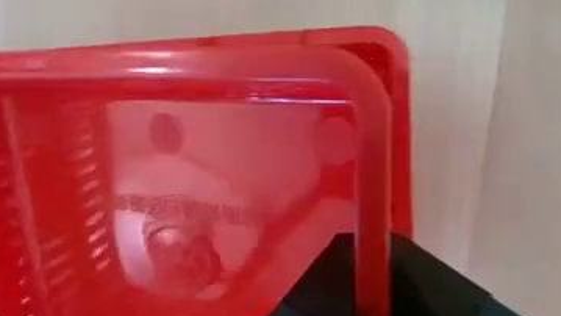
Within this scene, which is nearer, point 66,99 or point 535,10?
point 535,10

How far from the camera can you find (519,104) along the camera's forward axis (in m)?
0.164

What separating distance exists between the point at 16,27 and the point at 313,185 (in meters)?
0.137

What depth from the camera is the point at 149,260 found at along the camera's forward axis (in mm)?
191

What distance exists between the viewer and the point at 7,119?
0.628 feet

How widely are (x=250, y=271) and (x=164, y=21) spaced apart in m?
0.097

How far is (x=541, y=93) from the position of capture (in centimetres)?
16.2

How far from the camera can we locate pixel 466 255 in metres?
0.172

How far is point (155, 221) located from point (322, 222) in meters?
0.063

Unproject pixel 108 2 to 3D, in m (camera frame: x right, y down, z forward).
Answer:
(-0.064, -0.059, 0.200)

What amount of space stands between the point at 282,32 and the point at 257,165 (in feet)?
0.161

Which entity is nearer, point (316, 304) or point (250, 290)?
point (316, 304)

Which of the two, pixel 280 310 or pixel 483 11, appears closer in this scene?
pixel 280 310

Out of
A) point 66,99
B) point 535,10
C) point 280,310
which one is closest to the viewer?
point 280,310

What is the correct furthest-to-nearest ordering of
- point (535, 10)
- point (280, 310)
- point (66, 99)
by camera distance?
point (66, 99) → point (535, 10) → point (280, 310)

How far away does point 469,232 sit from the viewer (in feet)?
0.561

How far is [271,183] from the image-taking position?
17.1cm

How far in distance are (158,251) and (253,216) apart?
0.041 metres

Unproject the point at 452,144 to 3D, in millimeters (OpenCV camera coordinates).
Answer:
(59, -5, 171)

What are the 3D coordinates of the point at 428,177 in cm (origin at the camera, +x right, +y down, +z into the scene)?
(5.2, 0.7, 17.3)

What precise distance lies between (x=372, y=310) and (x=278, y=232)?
9.8 cm

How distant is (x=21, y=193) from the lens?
0.196m

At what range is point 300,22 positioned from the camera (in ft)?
0.595
